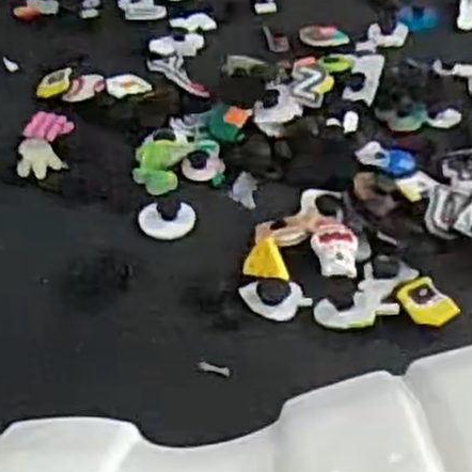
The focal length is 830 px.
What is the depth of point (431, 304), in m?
0.34
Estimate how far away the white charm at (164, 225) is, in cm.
39.2
